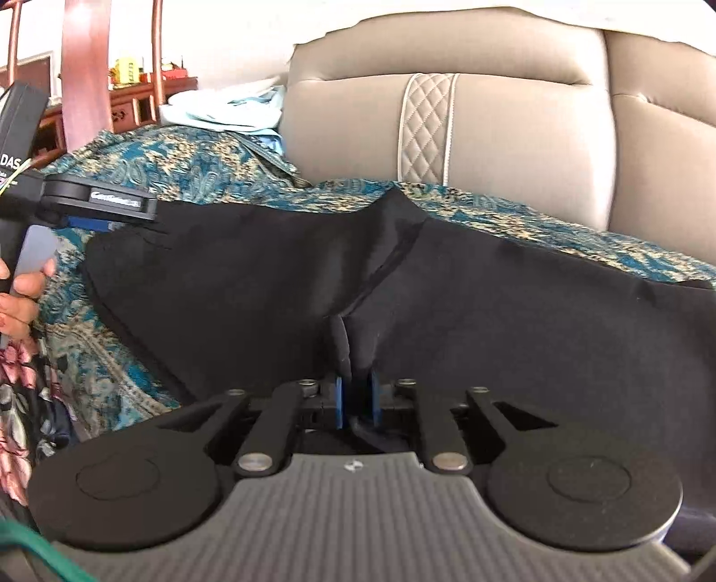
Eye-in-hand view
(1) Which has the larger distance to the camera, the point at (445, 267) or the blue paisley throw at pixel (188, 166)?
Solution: the blue paisley throw at pixel (188, 166)
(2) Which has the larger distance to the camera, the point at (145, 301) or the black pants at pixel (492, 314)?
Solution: the point at (145, 301)
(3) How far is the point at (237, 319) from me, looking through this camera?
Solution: 21.9 cm
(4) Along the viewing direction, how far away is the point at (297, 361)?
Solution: 18.1 cm
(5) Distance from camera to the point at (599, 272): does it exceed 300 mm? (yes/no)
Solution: no
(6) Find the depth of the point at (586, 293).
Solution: 19.4 cm
